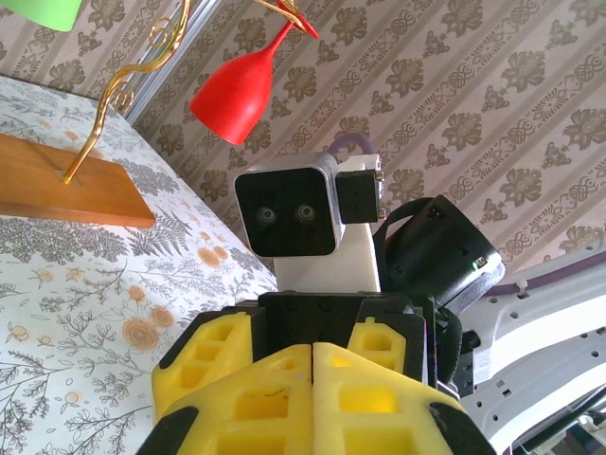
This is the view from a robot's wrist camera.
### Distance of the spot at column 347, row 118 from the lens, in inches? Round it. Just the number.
28

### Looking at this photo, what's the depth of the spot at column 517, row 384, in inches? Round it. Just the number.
14

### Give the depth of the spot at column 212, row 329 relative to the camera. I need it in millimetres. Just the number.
148

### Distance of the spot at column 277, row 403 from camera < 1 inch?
no

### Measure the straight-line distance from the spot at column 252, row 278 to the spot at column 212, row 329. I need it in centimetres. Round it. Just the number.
50

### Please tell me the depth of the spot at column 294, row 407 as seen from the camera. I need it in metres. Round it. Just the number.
0.06

